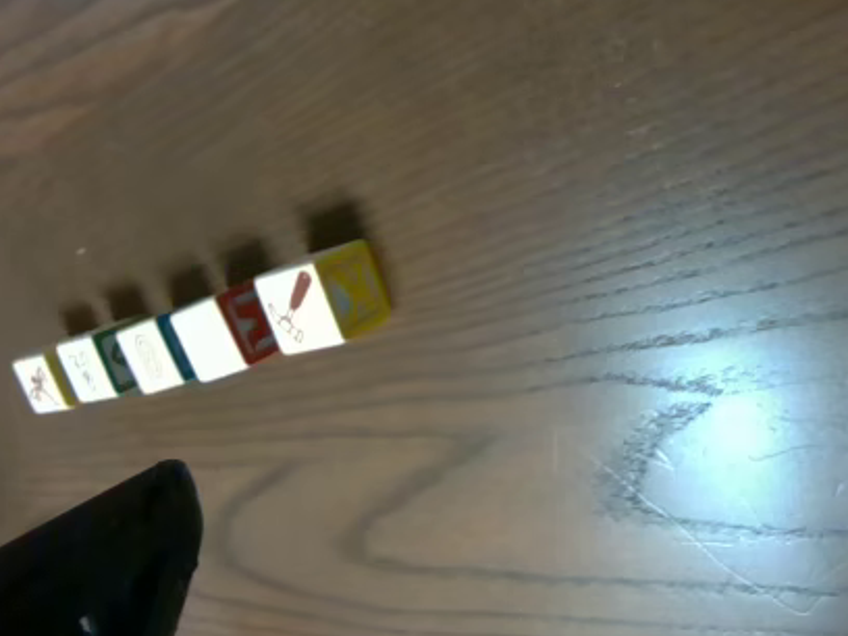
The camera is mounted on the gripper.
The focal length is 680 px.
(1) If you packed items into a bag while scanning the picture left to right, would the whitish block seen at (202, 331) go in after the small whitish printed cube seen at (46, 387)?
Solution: yes
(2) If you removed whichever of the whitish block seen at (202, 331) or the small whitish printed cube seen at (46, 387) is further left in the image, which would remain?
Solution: the whitish block
